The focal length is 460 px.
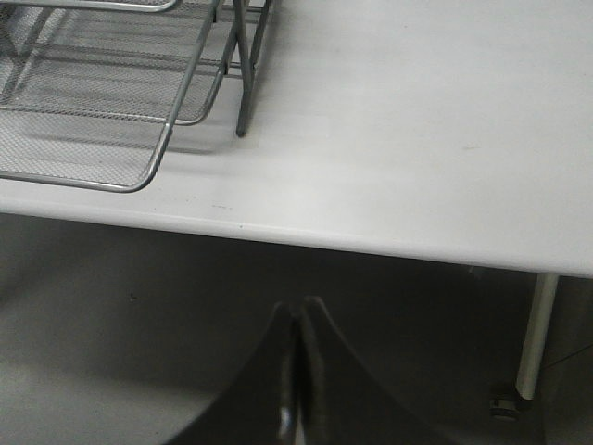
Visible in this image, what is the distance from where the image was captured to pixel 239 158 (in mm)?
487

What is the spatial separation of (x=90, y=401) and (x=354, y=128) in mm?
984

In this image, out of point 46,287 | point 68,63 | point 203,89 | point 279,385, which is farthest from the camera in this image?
point 46,287

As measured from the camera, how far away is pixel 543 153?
18.81 inches

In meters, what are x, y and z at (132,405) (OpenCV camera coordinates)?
(-0.382, 0.461, 1.095)

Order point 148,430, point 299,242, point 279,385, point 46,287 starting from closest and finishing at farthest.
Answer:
point 279,385 → point 299,242 → point 148,430 → point 46,287

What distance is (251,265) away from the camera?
46.26 inches

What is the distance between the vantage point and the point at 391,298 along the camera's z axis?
116.4cm

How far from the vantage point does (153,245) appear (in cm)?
114.9

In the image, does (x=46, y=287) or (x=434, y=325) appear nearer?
(x=434, y=325)

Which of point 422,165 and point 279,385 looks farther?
point 422,165

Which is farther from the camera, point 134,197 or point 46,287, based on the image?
point 46,287

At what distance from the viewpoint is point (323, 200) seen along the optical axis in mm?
458

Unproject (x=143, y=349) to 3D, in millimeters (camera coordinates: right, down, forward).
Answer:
(-380, 346, 1160)

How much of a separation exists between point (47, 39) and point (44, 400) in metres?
0.903

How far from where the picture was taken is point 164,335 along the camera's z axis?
1.174 m

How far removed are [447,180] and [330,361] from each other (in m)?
0.415

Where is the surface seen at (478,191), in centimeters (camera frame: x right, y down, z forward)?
(18.4, -2.0, 45.7)

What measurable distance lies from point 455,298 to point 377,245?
0.817 meters

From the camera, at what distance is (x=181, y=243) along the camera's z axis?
44.35 inches

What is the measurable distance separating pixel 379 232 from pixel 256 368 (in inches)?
14.48

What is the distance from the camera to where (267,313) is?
1.189 m

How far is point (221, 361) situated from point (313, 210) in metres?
0.801
